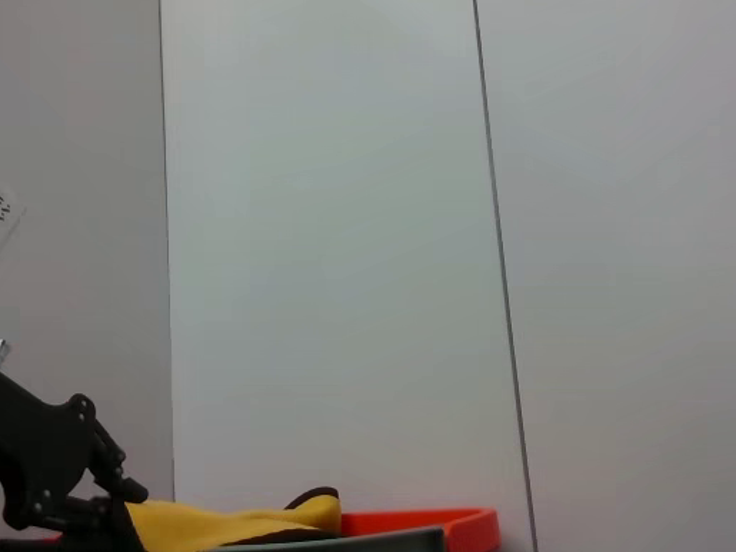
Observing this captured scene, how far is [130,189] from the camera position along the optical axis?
0.830 meters

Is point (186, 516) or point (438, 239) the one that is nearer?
point (186, 516)

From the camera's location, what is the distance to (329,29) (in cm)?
76.8

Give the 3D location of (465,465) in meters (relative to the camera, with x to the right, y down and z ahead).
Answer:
(0.073, 0.143, 0.652)

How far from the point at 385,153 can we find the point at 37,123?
311mm

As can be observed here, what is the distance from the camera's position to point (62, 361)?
74.7 centimetres

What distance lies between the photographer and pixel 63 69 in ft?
2.605

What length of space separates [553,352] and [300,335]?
231 millimetres

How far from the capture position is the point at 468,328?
0.661 m

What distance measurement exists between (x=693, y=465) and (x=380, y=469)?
0.240 metres

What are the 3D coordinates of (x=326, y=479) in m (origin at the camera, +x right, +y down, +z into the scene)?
(-0.035, 0.170, 0.721)

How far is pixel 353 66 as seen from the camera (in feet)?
2.453

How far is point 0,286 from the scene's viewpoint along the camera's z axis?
71.8 centimetres

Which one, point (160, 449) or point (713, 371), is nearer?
point (713, 371)

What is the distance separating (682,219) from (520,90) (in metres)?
0.156

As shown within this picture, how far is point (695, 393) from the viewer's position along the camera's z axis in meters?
0.563

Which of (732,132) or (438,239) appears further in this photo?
(438,239)
